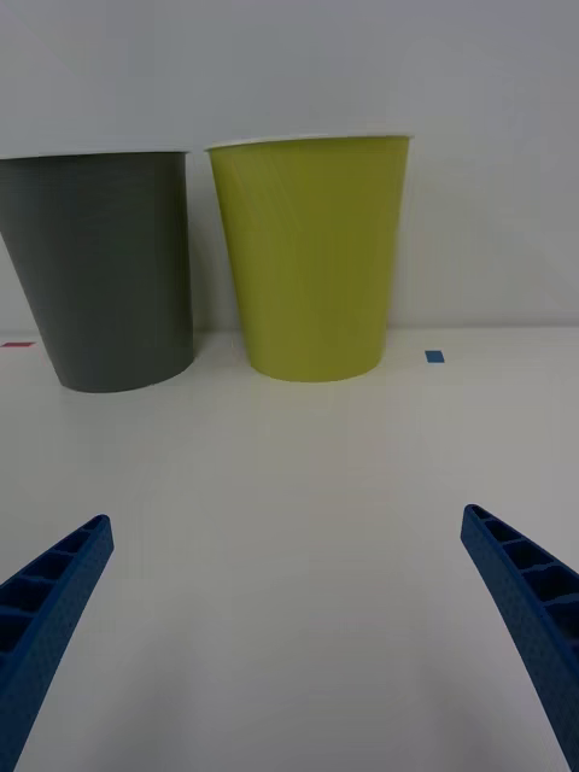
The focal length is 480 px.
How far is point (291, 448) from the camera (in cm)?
38.5
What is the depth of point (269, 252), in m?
0.442
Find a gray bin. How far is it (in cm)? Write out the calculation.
Location: (103, 267)
Opposite edges: (90, 154), (101, 391)
Apparent size = √((101 − 90)² + (391 − 154)²) = 237 px
Actual size ≈ 22.7 cm
Depth = focal length × actual size ÷ apparent size = 480 × 22.7 ÷ 237 = 46.0 cm
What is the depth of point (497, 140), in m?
0.531
